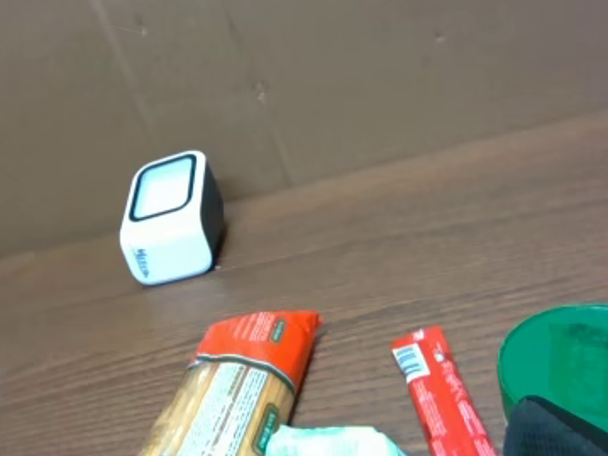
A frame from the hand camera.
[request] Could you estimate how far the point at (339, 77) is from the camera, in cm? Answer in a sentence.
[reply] The camera is separated from the point at (339, 77) by 58.1 centimeters.
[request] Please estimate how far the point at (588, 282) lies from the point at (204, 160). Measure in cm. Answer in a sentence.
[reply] distance from the point at (588, 282) to the point at (204, 160) is roughly 36.4 centimeters
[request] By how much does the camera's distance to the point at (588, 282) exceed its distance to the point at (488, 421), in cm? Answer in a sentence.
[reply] Behind the point at (488, 421), at a greater camera distance, sits the point at (588, 282), by 6.8 centimeters.
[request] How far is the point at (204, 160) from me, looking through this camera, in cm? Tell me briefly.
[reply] The point at (204, 160) sits 56.8 centimeters from the camera.
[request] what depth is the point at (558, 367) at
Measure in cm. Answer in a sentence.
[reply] The camera is separated from the point at (558, 367) by 21.1 centimeters.
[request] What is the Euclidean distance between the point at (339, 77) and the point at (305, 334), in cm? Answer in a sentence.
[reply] The actual distance between the point at (339, 77) and the point at (305, 334) is close to 31.0 centimeters.
